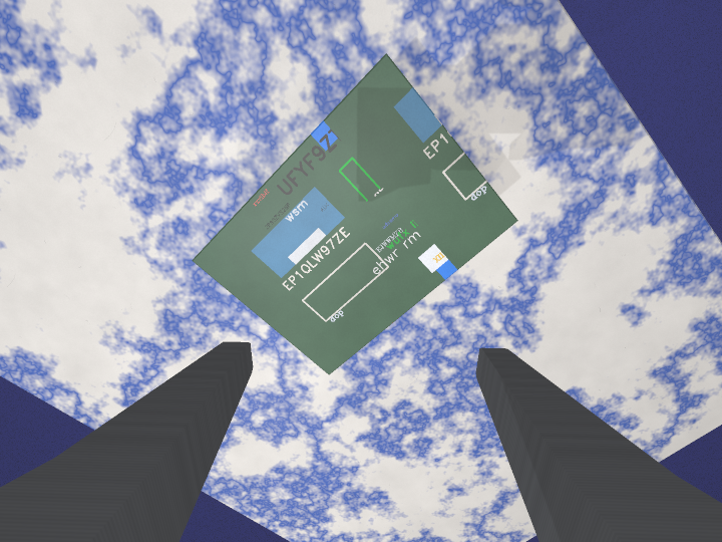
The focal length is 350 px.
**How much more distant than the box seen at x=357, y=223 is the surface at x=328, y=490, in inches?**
~7 in

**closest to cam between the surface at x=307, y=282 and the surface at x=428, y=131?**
The surface at x=428, y=131

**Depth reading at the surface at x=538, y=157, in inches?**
~10 in

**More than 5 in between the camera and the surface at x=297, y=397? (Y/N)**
Y

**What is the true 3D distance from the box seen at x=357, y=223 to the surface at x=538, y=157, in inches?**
~6 in

